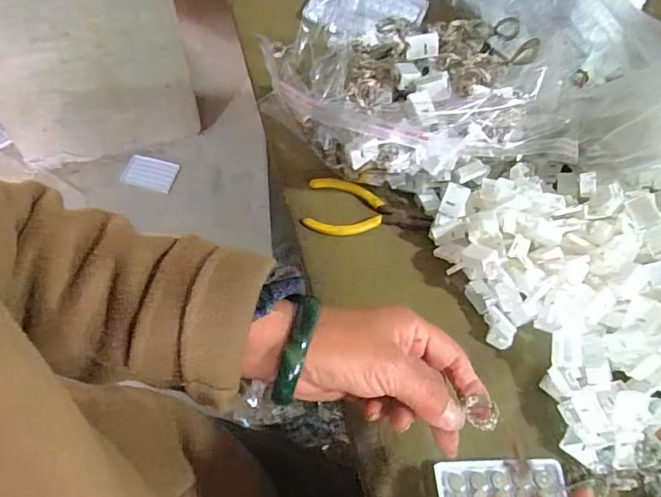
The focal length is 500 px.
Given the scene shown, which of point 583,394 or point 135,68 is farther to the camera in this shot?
point 135,68

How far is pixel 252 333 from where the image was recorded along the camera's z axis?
0.29 metres

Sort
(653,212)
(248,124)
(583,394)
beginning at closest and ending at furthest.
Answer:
(583,394) → (653,212) → (248,124)

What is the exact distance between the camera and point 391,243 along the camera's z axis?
0.45m

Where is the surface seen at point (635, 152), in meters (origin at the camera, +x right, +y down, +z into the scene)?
(0.242, -0.076, 0.393)

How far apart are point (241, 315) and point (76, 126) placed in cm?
107.4

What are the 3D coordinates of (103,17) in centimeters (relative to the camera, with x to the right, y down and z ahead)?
(-44.9, -45.6, 98.2)

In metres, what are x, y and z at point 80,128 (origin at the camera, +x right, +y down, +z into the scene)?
(-0.584, -0.280, 1.157)

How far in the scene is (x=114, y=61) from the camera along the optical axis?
1060 millimetres

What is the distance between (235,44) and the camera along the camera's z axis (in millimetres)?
1485

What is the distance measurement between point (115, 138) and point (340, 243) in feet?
3.14

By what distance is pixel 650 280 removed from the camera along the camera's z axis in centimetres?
37.3

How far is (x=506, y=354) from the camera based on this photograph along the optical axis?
402 millimetres

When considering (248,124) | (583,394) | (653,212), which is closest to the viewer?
(583,394)

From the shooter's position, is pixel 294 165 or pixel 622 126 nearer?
pixel 622 126

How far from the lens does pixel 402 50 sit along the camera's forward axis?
0.39 meters

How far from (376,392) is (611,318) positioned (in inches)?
8.42

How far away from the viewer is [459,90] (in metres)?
0.38

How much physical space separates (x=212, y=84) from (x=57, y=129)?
483mm

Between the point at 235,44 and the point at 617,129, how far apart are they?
4.303 ft

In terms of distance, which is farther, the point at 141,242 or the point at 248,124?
the point at 248,124

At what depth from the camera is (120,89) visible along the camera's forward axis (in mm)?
1115

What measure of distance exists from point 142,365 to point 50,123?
3.450 feet
